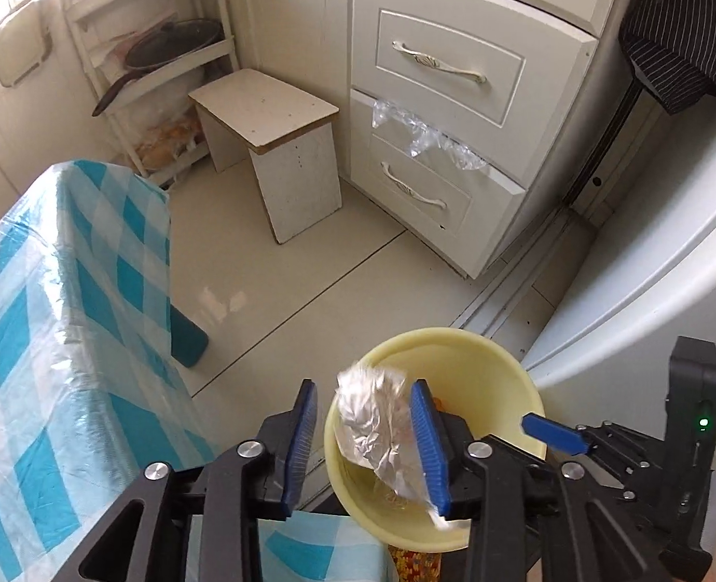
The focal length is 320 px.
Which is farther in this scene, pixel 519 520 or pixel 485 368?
pixel 485 368

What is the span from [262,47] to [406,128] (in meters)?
0.444

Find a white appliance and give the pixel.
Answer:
(675,261)

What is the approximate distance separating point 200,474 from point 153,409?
0.140m

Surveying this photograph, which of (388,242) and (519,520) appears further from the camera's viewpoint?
(388,242)

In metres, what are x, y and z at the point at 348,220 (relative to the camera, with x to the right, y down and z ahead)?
(-0.021, -0.156, 0.703)

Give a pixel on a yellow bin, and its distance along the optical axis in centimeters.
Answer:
(493, 365), 30.3 centimeters

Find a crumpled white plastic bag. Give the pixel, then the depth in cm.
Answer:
[379, 433], 12.1 cm

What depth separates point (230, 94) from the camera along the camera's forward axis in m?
0.545

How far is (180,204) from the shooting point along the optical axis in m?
0.732

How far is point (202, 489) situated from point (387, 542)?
0.737 ft

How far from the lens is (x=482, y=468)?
66 millimetres

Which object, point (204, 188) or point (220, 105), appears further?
point (204, 188)

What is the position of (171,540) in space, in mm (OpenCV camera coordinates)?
(-43, 55, 46)

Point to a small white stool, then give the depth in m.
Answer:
(280,142), 0.468 m

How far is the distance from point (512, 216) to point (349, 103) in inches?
12.99

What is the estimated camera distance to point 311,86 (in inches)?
21.21

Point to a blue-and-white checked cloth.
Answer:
[52, 334]

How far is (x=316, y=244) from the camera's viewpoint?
671 millimetres

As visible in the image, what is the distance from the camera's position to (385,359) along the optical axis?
0.309 meters

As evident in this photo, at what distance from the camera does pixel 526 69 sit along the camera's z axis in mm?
238

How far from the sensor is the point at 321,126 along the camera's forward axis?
52.7 centimetres
